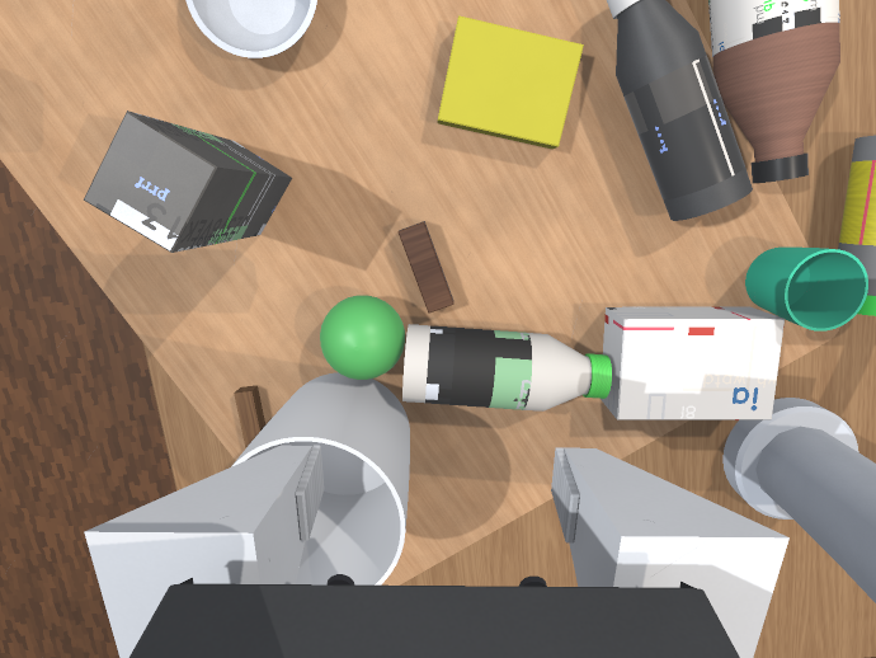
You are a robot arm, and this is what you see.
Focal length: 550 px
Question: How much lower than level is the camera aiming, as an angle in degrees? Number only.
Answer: 77

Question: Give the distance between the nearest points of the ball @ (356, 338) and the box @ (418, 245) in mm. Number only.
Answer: 19

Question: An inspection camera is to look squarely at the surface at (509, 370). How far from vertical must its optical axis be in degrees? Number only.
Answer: 17

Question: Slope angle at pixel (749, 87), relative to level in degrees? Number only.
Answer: 60

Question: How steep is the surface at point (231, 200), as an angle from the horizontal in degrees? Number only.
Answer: 90

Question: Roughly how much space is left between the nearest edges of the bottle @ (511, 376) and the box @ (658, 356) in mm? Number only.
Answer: 5

